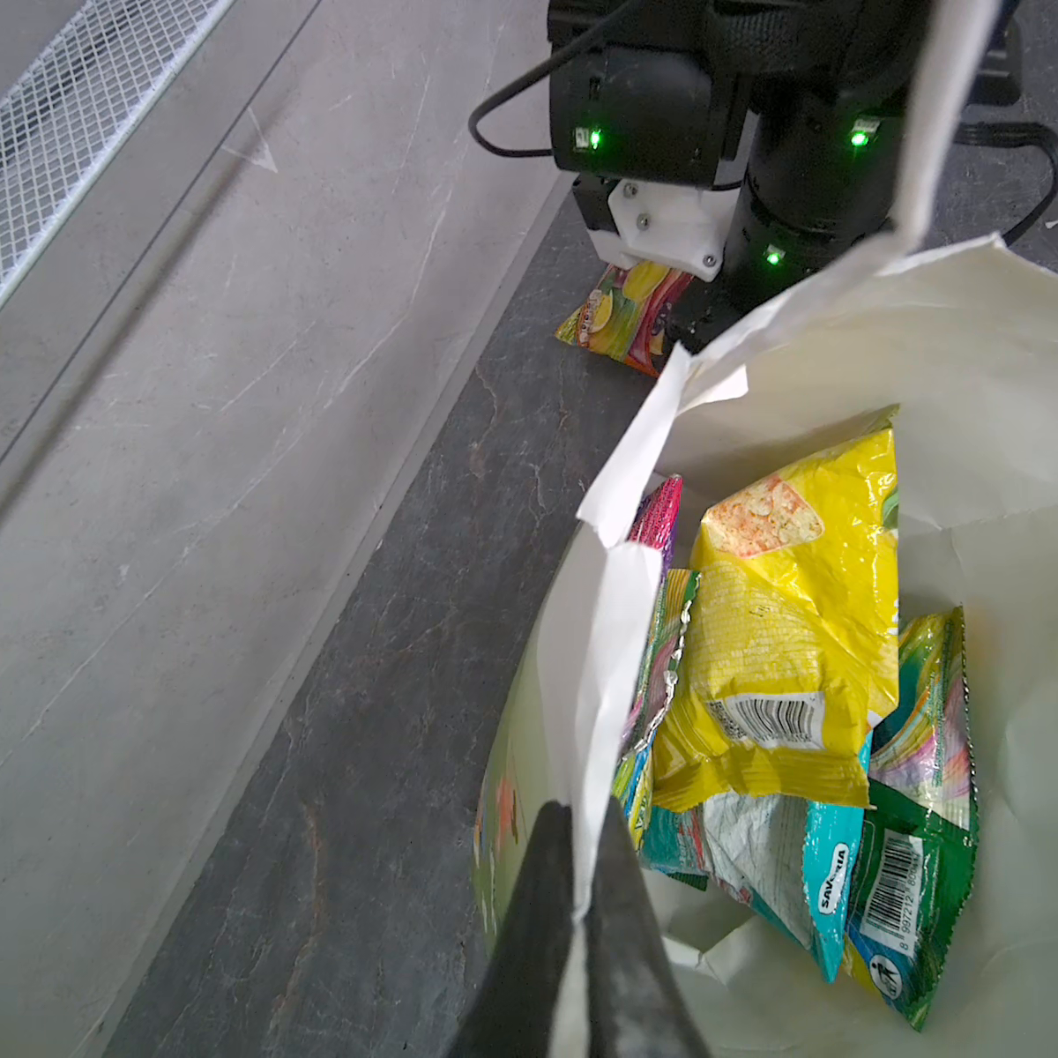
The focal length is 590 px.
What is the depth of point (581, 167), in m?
0.205
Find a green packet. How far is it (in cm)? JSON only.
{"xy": [913, 875], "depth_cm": 22.0}
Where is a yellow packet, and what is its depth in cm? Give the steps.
Pixel: (790, 670)
Endpoints: (693, 612), (896, 610)
Span in the image = √((896 - 693)² + (612 - 610)²) = 203 px
Real span ≈ 5.8 cm
Depth = focal length × real span / span in the image = 590 × 5.8 / 203 = 16.9 cm
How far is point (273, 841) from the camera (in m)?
0.424
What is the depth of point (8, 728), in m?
0.342
